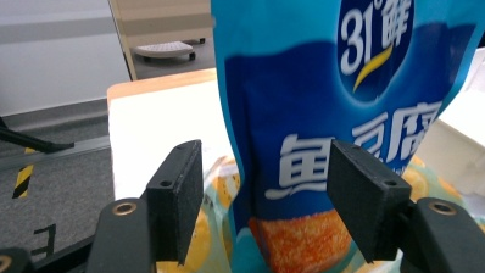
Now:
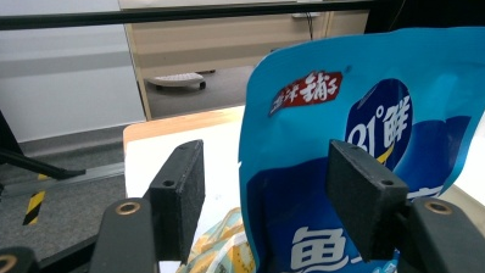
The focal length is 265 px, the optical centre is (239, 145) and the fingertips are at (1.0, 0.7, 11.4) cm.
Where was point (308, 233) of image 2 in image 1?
[298, 143]
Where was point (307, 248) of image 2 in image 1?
[297, 161]
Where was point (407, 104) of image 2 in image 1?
[408, 0]
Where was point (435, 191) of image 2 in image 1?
[434, 108]
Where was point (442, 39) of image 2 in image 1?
out of view
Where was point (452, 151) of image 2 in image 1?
[453, 65]
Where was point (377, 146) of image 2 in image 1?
[374, 43]
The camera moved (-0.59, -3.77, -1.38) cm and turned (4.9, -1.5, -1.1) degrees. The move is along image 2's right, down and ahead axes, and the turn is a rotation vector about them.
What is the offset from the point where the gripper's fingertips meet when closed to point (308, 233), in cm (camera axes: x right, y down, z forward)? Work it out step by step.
Same point in image 1: (298, 143)
Lens distortion: small
Without the rotation = (298, 143) rotated by (-4.9, 1.5, 1.1) degrees = (305, 167)
Shift in y = 167 - 233 = -66 px
Pixels from centre = 167 - 145 = 22 px
Depth = (focal length * move down - pixels from centre * move ahead) / shift = (265 * (-3.77) - 22 * (-1.38)) / (-66) = (-999.05 - (-30.36)) / (-66) = -968.69 / (-66) = 14.7 cm
Right of the camera = (x - centre x) * depth / focal length = (308 - 239) * 14.7 / 265 = 3.8 cm
Down from the camera = (y - centre y) * depth / focal length = (233 - 145) * 14.7 / 265 = 4.9 cm
Offset = (right, down, depth) - fingertips = (3.8, 4.9, 14.7) - (1.0, 0.7, 11.4) = (2.8, 4.2, 3.3) cm
Would closing now pinch that exact spot? no
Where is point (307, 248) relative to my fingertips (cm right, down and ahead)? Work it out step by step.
Same point in image 1: (297, 161)
Lens distortion: small
Without the rotation = (297, 161) rotated by (-4.9, 1.5, 1.1) degrees = (304, 185)
Shift in y = 185 - 248 = -63 px
Pixels from centre = 185 - 145 = 40 px
Depth = (focal length * move down - pixels from centre * move ahead) / shift = (265 * (-3.77) - 40 * (-1.38)) / (-63) = (-999.05 - (-55.2)) / (-63) = -943.85 / (-63) = 15.0 cm
Right of the camera = (x - centre x) * depth / focal length = (307 - 239) * 15.0 / 265 = 3.8 cm
Down from the camera = (y - centre y) * depth / focal length = (248 - 145) * 15.0 / 265 = 5.8 cm
Offset = (right, down, depth) - fingertips = (3.8, 5.8, 15.0) - (1.0, 0.7, 11.4) = (2.8, 5.1, 3.6) cm
Would closing now pinch that exact spot? no
